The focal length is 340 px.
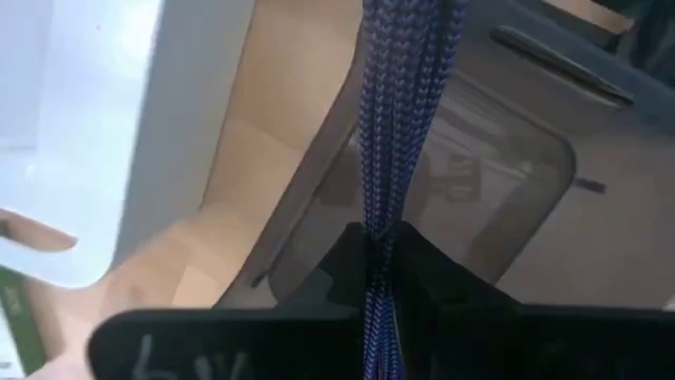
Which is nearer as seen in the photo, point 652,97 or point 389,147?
point 389,147

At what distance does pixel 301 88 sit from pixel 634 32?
0.550 feet

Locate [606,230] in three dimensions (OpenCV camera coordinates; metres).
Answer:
(0.145, 0.021, 0.182)

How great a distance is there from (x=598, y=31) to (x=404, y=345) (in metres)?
0.181

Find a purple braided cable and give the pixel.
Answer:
(401, 94)

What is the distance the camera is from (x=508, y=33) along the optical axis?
0.569 ft

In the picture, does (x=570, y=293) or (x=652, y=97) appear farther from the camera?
(x=570, y=293)

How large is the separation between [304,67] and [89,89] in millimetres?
137

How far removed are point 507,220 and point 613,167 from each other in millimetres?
58

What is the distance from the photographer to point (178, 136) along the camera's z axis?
0.557 feet

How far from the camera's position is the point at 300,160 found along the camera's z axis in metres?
0.208

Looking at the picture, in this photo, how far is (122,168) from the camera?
5.60 inches

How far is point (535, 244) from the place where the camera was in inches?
7.49

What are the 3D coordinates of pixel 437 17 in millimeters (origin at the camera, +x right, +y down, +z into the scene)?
(26, -45, 87)

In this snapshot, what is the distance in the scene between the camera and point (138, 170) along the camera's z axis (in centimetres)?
14.8

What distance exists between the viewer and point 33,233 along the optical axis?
251mm

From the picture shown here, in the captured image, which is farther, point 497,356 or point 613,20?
point 613,20

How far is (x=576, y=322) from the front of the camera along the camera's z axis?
0.035 metres
